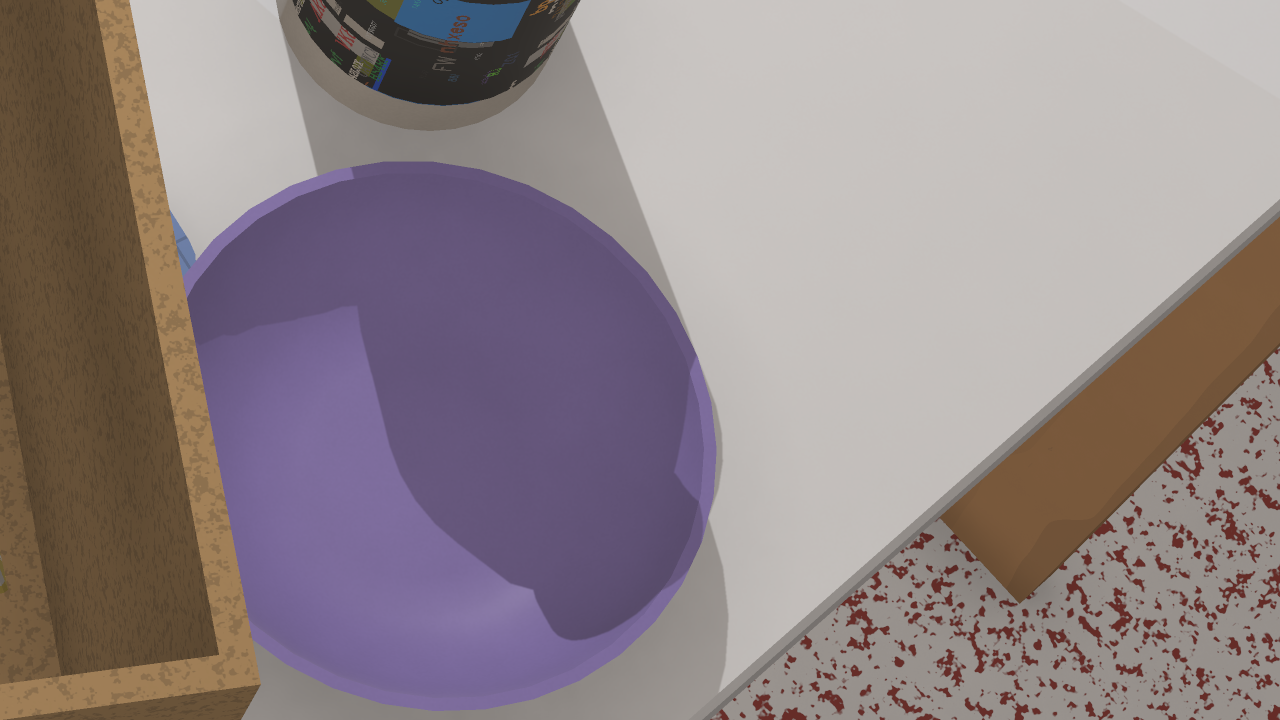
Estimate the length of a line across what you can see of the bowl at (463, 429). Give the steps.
Physical span ≈ 13.0 cm
Opposite edges: (412, 162), (516, 702)
Span in pixels = √((516 − 412)² + (702 − 162)²) = 550 px
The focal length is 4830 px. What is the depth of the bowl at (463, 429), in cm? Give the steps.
Depth = focal length × physical span ÷ span in pixels = 4830 × 13.0 ÷ 550 = 114.2 cm
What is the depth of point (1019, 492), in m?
1.994
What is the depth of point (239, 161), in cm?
113.2
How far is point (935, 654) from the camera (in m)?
2.038
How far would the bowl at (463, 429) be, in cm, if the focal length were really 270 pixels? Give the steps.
Depth = focal length × physical span ÷ span in pixels = 270 × 13.0 ÷ 550 = 6.4 cm
